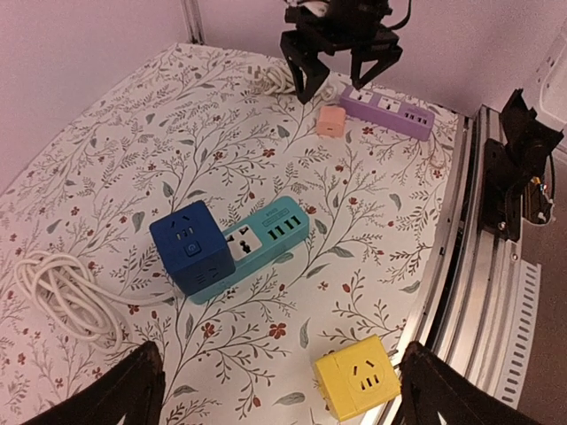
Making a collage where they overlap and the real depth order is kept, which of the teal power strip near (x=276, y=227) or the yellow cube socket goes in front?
The yellow cube socket.
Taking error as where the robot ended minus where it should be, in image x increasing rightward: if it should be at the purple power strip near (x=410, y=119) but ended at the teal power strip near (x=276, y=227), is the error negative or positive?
Negative.
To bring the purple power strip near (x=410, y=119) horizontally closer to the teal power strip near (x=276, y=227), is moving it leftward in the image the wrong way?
No.
